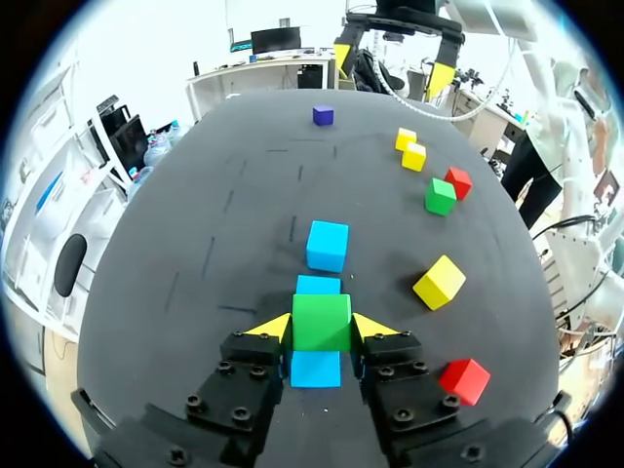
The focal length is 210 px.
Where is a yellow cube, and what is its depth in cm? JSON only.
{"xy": [441, 283], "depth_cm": 14.0}
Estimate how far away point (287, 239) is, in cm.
19.8
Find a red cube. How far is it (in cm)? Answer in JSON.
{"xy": [458, 177], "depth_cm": 22.2}
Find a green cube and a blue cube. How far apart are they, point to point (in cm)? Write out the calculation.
Green cube: pixel (322, 316), depth ≈ 9.9 cm
Blue cube: pixel (328, 239), depth ≈ 16.3 cm
Offset in the image plane ≈ 3.9 cm
Depth offset = 16.3 - 9.9 = 6.4 cm
Total distance = sqrt(offset in the image plane^2 + depth offset^2) = sqrt(3.9^2 + 6.4^2) = 7.5 cm
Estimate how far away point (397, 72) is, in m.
1.28
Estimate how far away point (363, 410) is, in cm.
11.1
